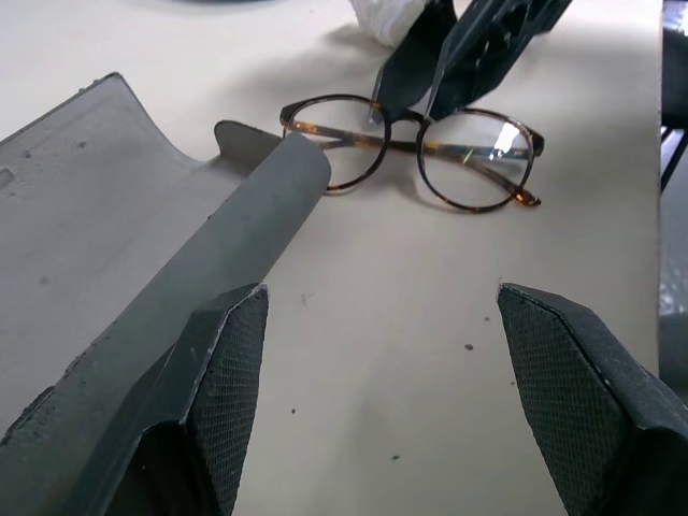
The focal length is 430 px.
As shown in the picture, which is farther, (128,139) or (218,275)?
(128,139)

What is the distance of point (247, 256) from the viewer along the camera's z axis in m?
0.145

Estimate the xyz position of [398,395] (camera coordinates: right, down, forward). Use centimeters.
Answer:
(1.6, 4.1, 12.9)

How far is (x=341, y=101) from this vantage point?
9.54 inches

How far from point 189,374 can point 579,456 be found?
63mm

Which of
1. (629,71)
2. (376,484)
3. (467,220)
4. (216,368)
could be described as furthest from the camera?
(629,71)

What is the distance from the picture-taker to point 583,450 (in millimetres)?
67

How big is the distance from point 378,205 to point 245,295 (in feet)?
0.344

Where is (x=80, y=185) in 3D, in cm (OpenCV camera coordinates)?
(-11.7, -3.4, 18.7)

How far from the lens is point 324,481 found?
0.372 feet

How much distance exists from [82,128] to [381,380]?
16.7 centimetres

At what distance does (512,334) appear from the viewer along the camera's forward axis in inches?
3.80

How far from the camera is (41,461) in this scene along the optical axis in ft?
0.311

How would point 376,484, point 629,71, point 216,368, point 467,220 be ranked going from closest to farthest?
1. point 216,368
2. point 376,484
3. point 467,220
4. point 629,71

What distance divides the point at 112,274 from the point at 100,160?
61mm

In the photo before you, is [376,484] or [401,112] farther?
[401,112]

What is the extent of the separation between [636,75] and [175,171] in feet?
0.897

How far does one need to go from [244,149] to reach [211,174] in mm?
21

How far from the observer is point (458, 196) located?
0.618 feet

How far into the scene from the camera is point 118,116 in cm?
19.6

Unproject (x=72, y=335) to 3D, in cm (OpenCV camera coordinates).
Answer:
(-9.5, 2.6, 14.7)

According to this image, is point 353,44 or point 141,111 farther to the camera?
point 353,44

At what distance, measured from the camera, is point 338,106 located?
9.40 inches
